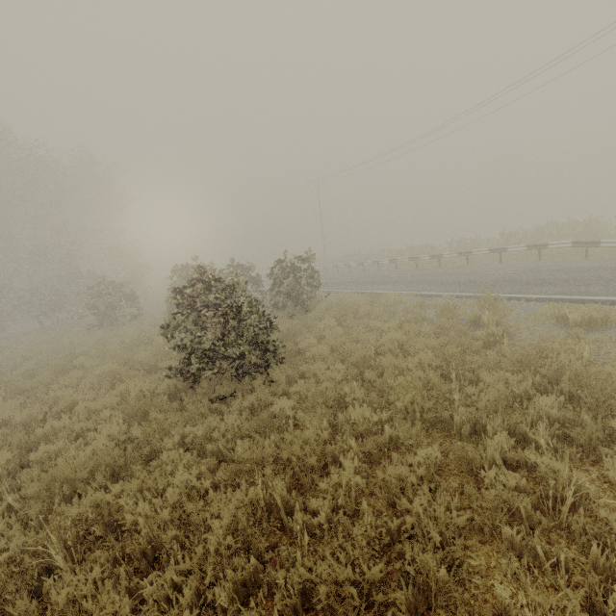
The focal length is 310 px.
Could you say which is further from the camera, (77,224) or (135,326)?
(77,224)

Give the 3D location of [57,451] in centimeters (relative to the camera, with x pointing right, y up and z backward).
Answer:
(-469, -269, -576)

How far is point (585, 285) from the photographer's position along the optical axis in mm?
9461

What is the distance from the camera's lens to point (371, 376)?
19.2 feet

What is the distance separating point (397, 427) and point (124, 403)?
6.05 meters

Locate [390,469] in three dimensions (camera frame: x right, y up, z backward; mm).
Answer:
(879, -1723, -3291)

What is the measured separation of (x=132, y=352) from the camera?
12281 mm

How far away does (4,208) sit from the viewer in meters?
26.7

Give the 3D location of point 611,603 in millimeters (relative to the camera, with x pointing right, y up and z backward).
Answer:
(2066, -2007, -2096)

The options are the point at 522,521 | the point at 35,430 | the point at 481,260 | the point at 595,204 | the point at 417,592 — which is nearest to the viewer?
the point at 417,592

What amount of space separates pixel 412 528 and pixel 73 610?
3.16 metres

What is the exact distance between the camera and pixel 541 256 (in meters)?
17.7

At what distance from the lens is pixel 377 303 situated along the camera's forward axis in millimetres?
12383

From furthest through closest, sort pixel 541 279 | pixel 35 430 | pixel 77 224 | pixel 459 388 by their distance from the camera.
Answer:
pixel 77 224, pixel 541 279, pixel 35 430, pixel 459 388

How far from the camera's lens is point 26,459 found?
5652 millimetres

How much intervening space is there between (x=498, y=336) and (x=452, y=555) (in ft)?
18.7

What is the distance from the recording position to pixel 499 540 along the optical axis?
2875 millimetres

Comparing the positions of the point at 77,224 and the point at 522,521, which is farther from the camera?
the point at 77,224

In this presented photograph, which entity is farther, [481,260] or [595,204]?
[595,204]

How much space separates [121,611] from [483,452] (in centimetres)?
375

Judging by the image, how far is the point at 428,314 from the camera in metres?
10.5
